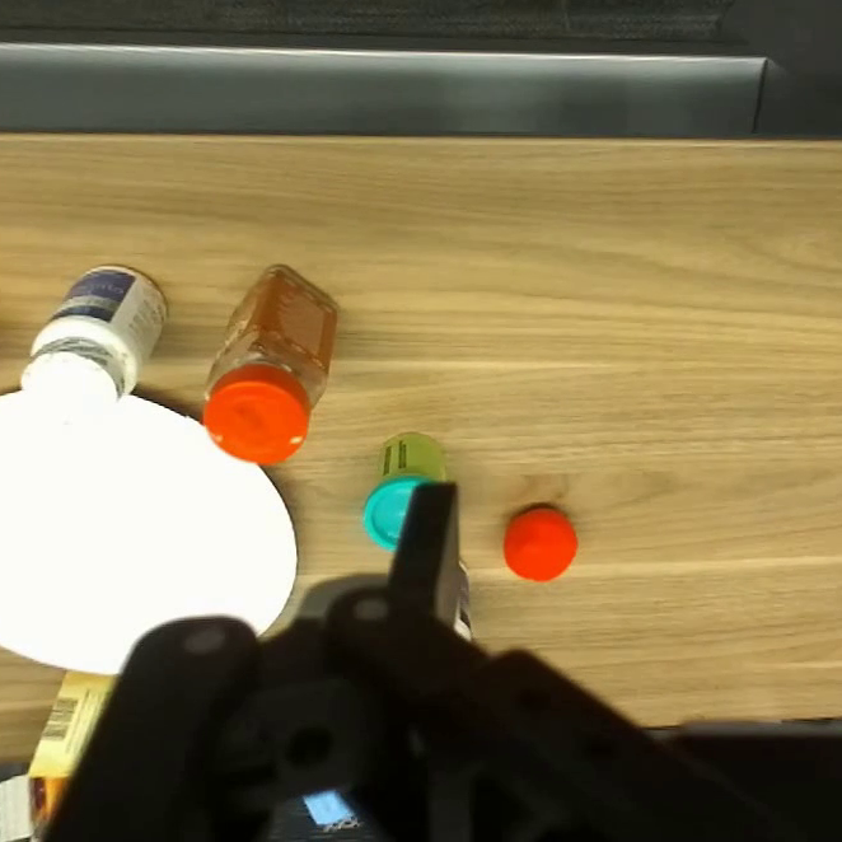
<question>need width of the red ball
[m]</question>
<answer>0.045</answer>
